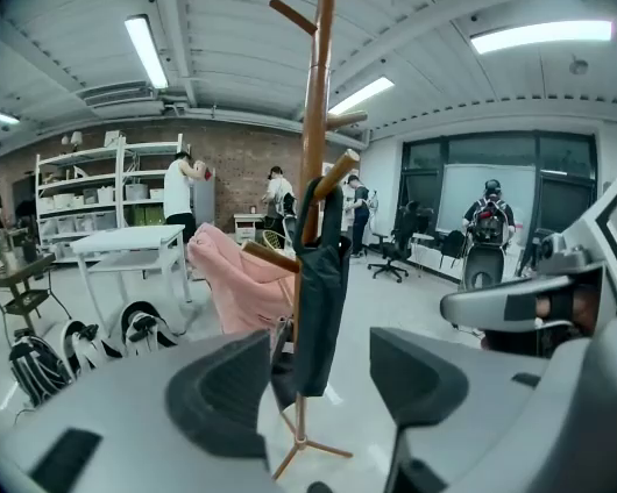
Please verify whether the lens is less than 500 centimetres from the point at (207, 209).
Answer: yes
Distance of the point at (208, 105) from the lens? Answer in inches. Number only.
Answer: 92.9
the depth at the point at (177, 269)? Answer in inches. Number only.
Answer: 84.8
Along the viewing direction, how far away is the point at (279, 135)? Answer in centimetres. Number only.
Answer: 307.5
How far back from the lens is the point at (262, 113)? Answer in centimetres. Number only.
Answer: 288.3
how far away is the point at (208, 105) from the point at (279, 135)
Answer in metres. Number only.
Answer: 1.432
